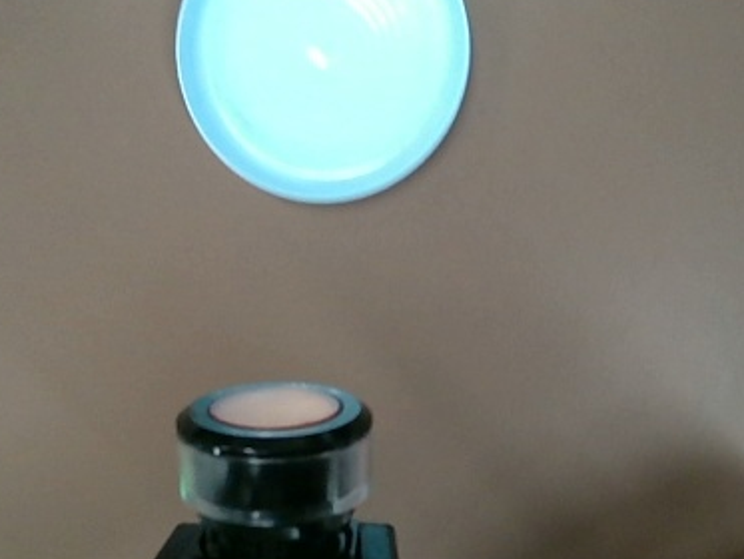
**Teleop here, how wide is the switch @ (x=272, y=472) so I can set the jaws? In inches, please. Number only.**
1.3

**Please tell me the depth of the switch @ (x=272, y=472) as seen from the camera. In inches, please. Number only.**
5.1

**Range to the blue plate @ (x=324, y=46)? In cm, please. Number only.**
50.1

